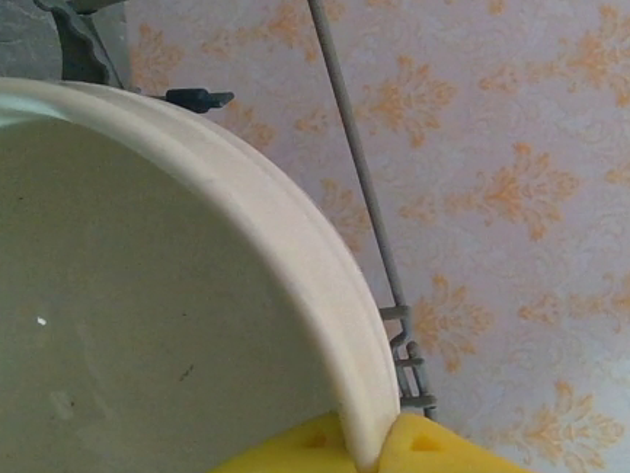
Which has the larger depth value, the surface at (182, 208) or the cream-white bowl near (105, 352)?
The cream-white bowl near (105, 352) sits farther back.
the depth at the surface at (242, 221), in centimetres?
About 7.4 centimetres from the camera.
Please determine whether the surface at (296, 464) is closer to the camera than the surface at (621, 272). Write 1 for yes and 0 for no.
1
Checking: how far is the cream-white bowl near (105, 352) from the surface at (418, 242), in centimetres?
Just about 24.7 centimetres.
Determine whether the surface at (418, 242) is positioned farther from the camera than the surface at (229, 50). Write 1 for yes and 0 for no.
0
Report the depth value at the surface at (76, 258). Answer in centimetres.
Approximately 12.5 centimetres.
